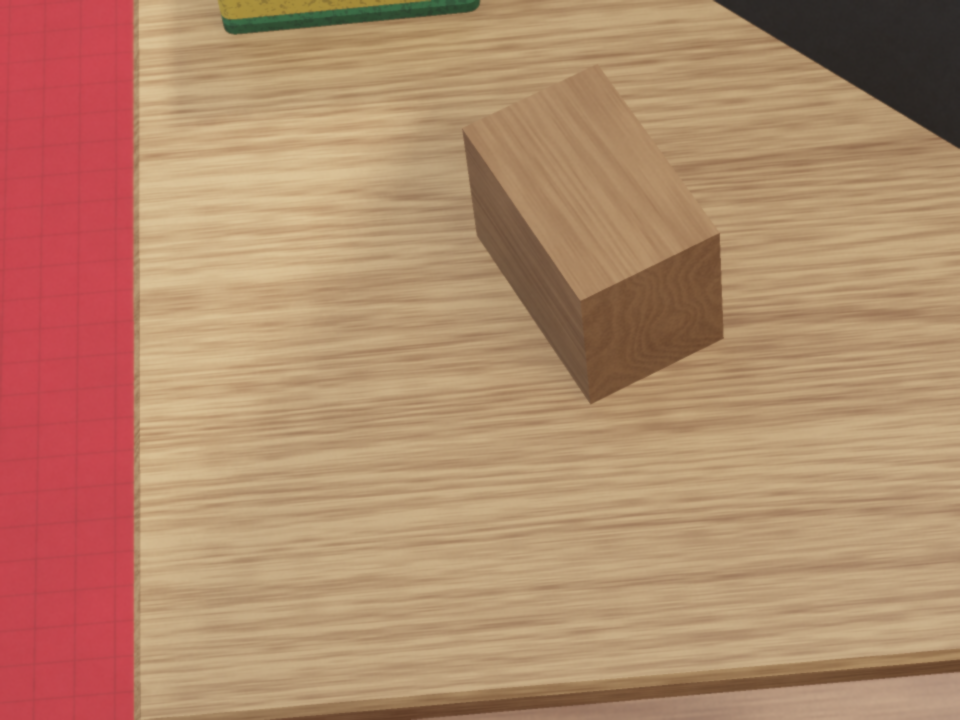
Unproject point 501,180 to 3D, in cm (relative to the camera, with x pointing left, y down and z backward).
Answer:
(-0.5, -4.6, -90.3)

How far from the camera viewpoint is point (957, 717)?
0.545 meters

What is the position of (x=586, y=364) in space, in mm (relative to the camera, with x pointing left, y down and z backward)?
(-27, 1, -904)

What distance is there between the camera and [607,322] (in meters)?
0.894

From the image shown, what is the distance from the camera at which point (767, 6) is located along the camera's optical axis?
0.973m

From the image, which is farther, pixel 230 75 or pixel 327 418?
pixel 230 75

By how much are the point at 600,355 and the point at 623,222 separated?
1.42 inches

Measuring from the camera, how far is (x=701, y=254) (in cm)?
89.2

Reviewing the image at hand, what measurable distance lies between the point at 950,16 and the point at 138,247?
22.7 centimetres

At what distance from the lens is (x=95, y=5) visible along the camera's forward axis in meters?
1.928

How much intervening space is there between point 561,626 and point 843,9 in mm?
189

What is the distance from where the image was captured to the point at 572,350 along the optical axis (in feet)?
2.990

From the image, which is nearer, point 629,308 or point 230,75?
point 629,308

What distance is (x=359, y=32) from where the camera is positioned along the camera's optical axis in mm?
995

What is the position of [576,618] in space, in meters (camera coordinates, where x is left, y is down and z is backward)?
(-0.024, 0.065, -0.885)

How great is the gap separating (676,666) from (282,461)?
0.119 metres

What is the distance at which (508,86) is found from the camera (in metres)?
0.980

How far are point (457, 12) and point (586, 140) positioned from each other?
101mm

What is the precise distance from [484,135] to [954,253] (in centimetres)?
13.1

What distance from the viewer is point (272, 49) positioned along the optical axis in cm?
99.4
